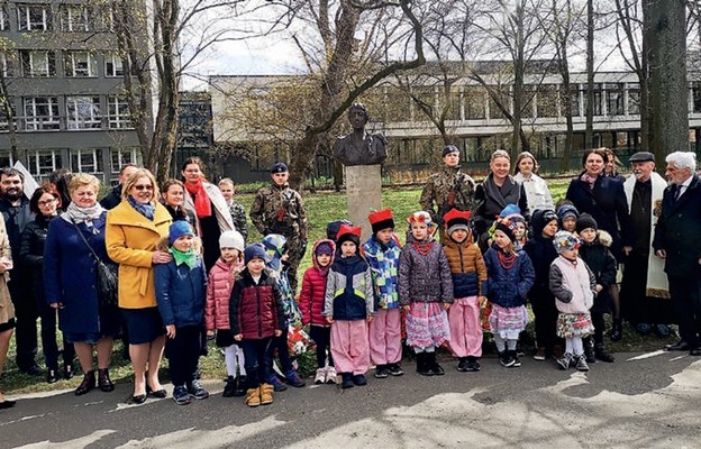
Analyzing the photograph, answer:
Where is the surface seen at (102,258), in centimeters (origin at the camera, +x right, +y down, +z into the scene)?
(-213, 29, 527)

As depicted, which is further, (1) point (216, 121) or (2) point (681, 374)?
(1) point (216, 121)

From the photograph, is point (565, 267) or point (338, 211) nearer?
point (565, 267)

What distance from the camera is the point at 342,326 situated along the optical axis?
17.8 feet

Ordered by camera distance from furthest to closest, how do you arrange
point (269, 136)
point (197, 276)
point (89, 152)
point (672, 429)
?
point (89, 152) → point (269, 136) → point (197, 276) → point (672, 429)

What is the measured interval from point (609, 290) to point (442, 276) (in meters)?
1.85

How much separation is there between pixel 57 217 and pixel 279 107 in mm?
16330

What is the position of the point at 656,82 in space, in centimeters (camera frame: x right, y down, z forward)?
(448, -208, 897)

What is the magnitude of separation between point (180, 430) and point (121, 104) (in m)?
41.8

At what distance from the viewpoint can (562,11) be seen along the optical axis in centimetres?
1859

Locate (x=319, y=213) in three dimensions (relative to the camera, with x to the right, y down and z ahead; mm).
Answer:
(-965, -333, 19125)

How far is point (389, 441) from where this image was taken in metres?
4.18

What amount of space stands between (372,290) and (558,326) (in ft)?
5.89

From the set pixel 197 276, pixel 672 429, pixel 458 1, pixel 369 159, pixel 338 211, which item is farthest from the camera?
pixel 338 211

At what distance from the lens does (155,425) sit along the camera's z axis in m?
4.57

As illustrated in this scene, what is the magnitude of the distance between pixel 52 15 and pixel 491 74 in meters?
24.8

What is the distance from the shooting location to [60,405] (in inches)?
201

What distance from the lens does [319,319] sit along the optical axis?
546 centimetres

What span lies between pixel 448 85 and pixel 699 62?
1076cm

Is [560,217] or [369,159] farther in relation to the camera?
[369,159]

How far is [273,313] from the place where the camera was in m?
5.09

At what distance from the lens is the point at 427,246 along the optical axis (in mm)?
5531

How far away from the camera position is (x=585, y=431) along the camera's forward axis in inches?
167
